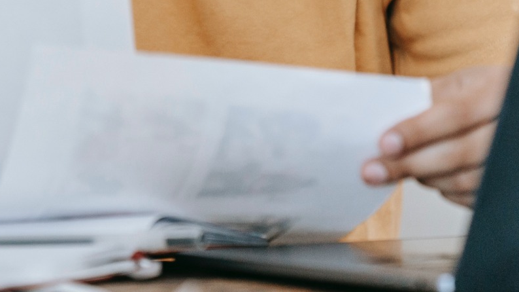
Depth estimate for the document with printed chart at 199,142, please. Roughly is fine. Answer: Approx. 967 mm.
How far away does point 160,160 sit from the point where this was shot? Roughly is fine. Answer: Approx. 976 mm.
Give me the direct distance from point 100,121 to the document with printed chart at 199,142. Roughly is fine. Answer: Approx. 67 mm.
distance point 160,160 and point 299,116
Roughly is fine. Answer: Approx. 101 mm.
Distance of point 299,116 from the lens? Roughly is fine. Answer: Approx. 956 mm.
